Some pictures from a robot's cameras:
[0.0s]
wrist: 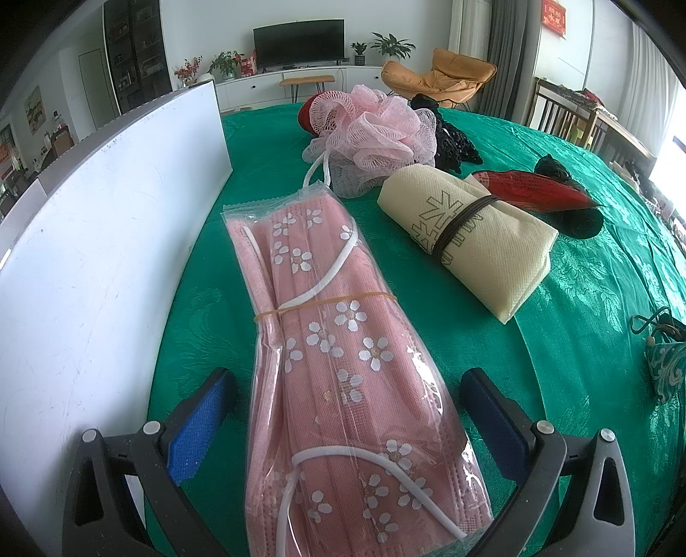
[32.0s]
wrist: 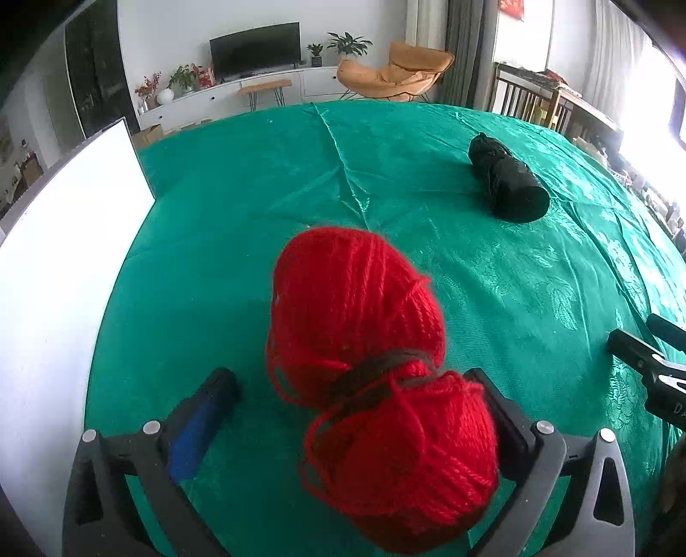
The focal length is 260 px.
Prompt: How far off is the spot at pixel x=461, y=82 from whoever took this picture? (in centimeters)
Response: about 158.5 centimetres

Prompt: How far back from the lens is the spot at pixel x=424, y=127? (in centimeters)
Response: about 29.3 centimetres

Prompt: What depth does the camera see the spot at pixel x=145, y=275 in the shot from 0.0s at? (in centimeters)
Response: about 10.3 centimetres

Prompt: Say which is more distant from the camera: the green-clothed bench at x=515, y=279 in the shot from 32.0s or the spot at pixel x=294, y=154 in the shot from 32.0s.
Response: the spot at pixel x=294, y=154 in the shot from 32.0s

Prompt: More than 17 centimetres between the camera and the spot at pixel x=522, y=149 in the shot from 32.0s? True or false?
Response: true

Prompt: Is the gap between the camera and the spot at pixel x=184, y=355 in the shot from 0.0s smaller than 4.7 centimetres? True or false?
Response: false

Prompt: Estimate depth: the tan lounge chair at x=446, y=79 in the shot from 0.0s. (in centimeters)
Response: about 128.9 centimetres

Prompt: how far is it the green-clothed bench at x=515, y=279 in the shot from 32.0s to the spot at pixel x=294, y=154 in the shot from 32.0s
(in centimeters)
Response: about 22.8 centimetres

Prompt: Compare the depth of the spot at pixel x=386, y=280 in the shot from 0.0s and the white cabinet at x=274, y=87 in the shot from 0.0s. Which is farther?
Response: the white cabinet at x=274, y=87 in the shot from 0.0s

